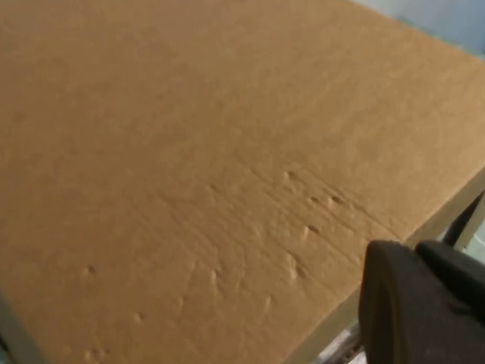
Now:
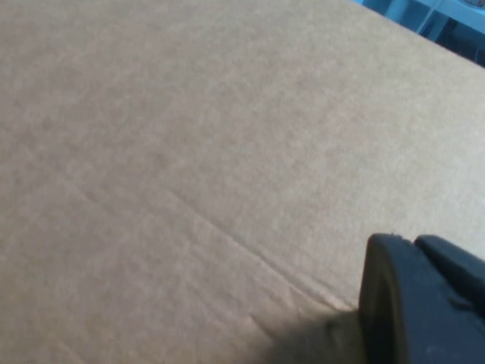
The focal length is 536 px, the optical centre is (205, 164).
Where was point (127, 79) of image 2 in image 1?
[232, 77]
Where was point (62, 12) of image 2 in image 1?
[199, 40]
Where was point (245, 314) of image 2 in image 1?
[274, 192]
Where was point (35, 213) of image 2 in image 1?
[177, 144]
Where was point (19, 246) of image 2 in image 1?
[169, 157]
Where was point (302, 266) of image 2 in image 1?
[313, 174]
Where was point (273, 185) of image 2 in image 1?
[308, 134]
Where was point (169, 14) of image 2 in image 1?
[265, 35]
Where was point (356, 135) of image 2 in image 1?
[375, 106]
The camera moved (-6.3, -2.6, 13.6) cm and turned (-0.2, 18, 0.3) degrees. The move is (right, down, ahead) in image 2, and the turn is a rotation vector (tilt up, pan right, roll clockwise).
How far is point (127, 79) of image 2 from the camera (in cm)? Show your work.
In image 1: (232, 77)
Lens distortion: small
Without the rotation = (232, 77) rotated by (0.2, -18, -0.3) degrees = (60, 72)
Shift in x = 60 - 127 = -67 px
Pixels from centre = 60 - 205 = -145 px
Depth = (focal length * move right - pixels from centre * move ahead) / shift = (536 * (-6.3) - (-145) * 13.6) / (-67) = (-3376.8 - (-1972)) / (-67) = -1404.8 / (-67) = 21.0 cm
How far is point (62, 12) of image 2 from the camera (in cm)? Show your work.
In image 1: (199, 40)
Lens distortion: small
Without the rotation = (199, 40) rotated by (0.2, -18, -0.3) degrees = (23, 32)
Shift in x = 23 - 62 = -39 px
Pixels from centre = 23 - 205 = -182 px
Depth = (focal length * move right - pixels from centre * move ahead) / shift = (536 * (-6.3) - (-182) * 13.6) / (-39) = (-3376.8 - (-2475.2)) / (-39) = -901.6 / (-39) = 23.1 cm
